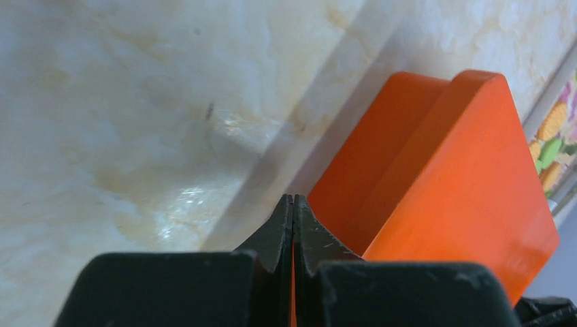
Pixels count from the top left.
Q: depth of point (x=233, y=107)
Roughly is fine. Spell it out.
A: Fourteen centimetres.
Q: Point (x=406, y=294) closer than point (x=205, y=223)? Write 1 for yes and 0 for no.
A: 1
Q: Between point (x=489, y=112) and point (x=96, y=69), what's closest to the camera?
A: Point (x=96, y=69).
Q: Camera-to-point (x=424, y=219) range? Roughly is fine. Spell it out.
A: Sixteen centimetres.
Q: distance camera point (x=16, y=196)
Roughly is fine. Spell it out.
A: Eleven centimetres.
